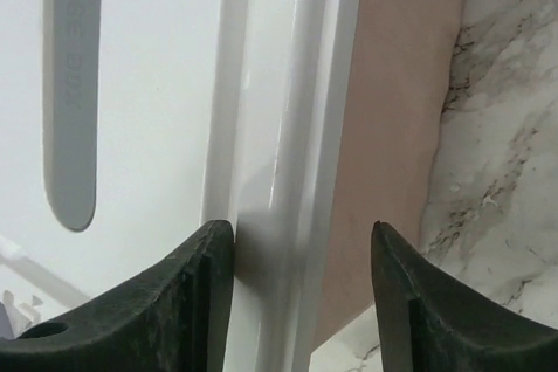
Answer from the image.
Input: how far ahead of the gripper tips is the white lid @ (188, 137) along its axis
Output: 0.029m.
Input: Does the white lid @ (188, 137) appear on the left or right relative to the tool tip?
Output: Left.
